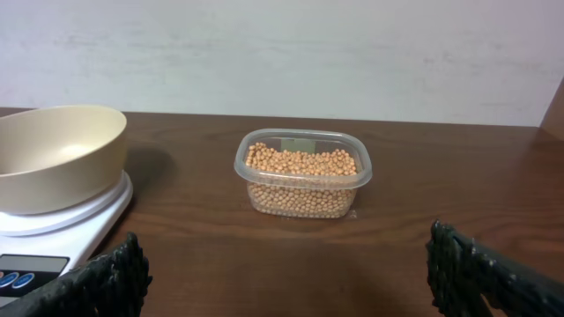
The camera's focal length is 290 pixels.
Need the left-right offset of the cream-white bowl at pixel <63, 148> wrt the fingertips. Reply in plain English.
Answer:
The side offset from the fingertips to the cream-white bowl at pixel <63, 148> works out to 289 mm left.
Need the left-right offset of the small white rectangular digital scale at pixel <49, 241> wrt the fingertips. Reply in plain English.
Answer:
The side offset from the fingertips to the small white rectangular digital scale at pixel <49, 241> works out to 229 mm left.
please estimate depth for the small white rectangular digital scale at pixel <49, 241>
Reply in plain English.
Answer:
From the look of it, the small white rectangular digital scale at pixel <49, 241> is 282 mm from the camera.
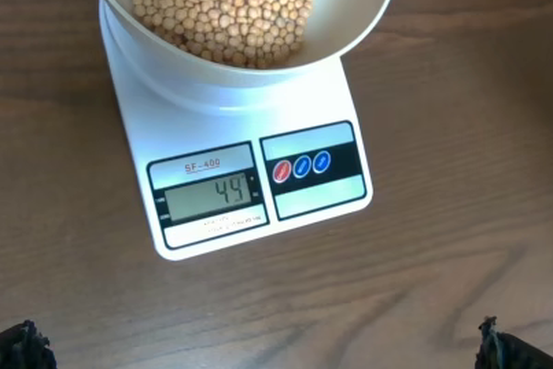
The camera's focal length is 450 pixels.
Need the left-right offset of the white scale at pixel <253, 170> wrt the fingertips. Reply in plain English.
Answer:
The side offset from the fingertips to the white scale at pixel <253, 170> works out to 8 mm left.
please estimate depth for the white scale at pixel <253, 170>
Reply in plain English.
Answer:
From the look of it, the white scale at pixel <253, 170> is 286 mm from the camera.
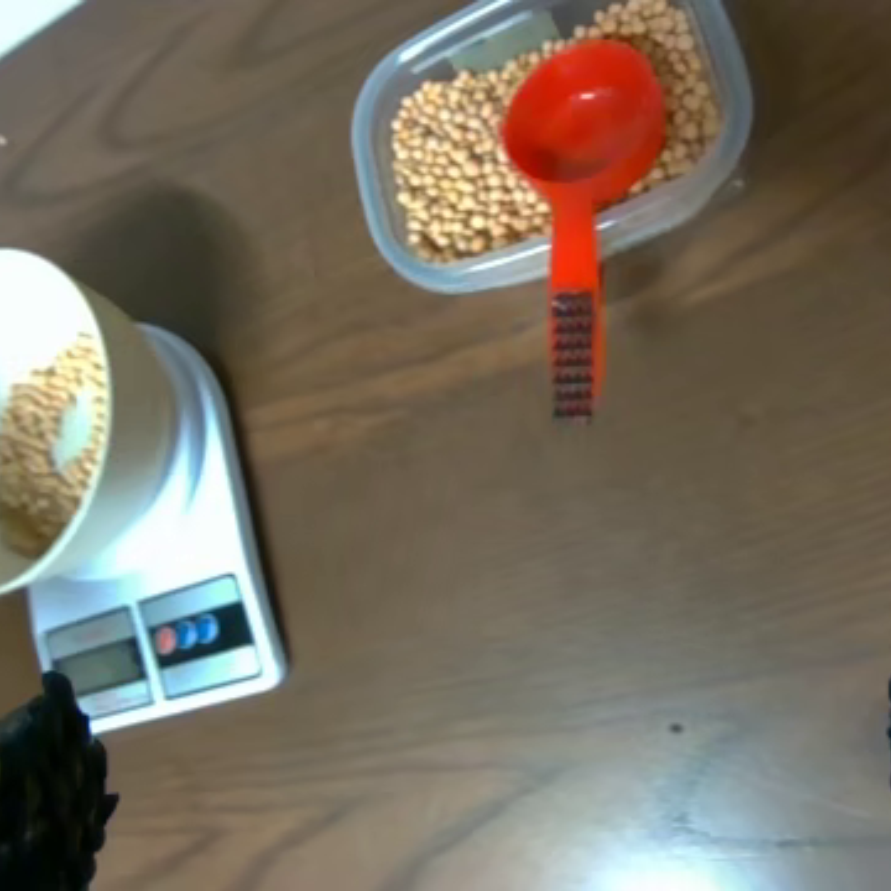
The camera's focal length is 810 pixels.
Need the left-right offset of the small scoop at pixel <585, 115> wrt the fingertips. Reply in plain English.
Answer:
The side offset from the fingertips to the small scoop at pixel <585, 115> works out to 48 mm right.
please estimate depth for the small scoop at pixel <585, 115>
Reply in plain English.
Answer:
From the look of it, the small scoop at pixel <585, 115> is 337 mm from the camera.
